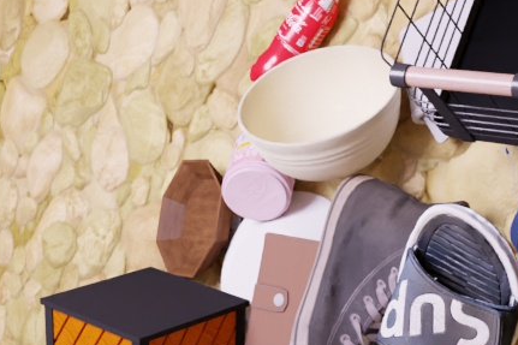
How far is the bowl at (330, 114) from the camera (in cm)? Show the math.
Edge pixels: (237, 116), (399, 115)
Physical span ≈ 14.8 cm
Span in the image = √((399 - 237)² + (116 - 115)²) = 162 px
Focal length ≈ 1100 px
Depth = focal length · physical span / span in the image = 1100 · 14.8 / 162 = 100.5 cm
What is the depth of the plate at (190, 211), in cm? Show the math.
Edge pixels: (204, 159), (186, 277)
Physical span ≈ 12.6 cm
Span in the image = √((204 - 186)² + (277 - 159)²) = 119 px
Depth = focal length · physical span / span in the image = 1100 · 12.6 / 119 = 116.5 cm
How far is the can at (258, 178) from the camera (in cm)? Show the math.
Edge pixels: (229, 160), (287, 212)
Physical span ≈ 7.5 cm
Span in the image = √((287 - 229)² + (212 - 160)²) = 78 px
Depth = focal length · physical span / span in the image = 1100 · 7.5 / 78 = 105.8 cm
